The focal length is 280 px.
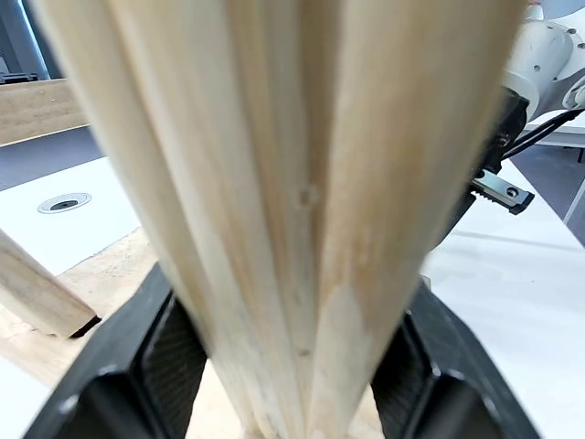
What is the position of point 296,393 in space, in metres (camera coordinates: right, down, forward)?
(0.001, 0.038, 0.066)

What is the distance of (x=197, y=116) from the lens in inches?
1.40

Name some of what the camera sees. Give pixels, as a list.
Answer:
- pale wooden leg [292, 183]

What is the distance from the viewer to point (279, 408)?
0.236 feet

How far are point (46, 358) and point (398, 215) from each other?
0.650 ft

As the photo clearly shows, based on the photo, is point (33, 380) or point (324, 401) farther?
point (33, 380)

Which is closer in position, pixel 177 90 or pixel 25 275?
pixel 177 90

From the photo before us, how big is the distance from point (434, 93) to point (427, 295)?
47 millimetres

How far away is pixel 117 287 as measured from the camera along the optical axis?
0.593ft

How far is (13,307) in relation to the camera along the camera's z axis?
5.83 inches

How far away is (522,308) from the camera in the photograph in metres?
0.183

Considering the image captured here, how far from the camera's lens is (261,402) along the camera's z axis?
7.3 centimetres

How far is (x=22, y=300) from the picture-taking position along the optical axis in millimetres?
142

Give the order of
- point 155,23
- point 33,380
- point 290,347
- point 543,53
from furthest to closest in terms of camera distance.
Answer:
point 543,53
point 33,380
point 290,347
point 155,23

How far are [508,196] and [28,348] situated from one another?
0.315m

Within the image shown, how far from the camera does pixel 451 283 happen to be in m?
0.204

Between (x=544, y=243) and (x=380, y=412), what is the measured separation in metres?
0.269

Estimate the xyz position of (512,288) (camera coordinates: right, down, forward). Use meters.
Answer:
(0.158, 0.039, 0.199)
